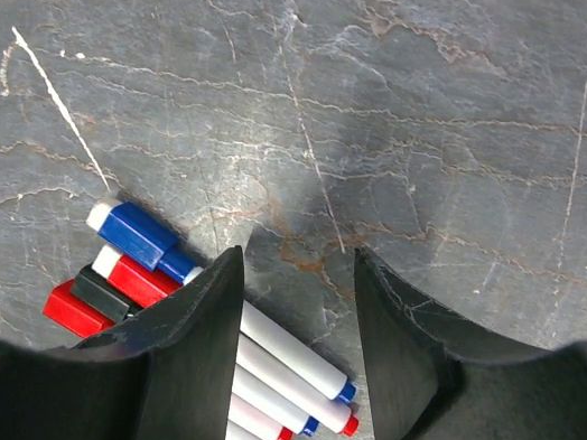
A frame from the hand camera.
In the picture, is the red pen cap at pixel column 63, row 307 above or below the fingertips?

Below.

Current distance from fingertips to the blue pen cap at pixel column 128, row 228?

6.1cm.

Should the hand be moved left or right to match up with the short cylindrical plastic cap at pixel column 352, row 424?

Right.

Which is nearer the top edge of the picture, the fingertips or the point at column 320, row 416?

The fingertips.

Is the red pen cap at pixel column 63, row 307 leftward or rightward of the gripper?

Left.

